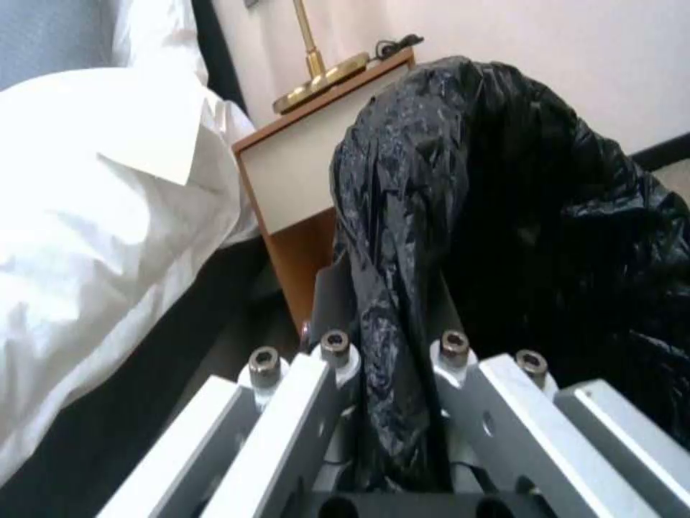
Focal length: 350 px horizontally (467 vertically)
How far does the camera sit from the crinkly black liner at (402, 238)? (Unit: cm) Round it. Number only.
11
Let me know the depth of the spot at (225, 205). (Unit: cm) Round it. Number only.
65
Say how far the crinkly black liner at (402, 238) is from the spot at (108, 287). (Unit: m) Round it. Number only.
0.45
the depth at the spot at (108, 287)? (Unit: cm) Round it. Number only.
43
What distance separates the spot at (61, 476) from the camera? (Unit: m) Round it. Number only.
0.39
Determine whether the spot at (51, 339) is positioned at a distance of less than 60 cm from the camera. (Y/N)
Y
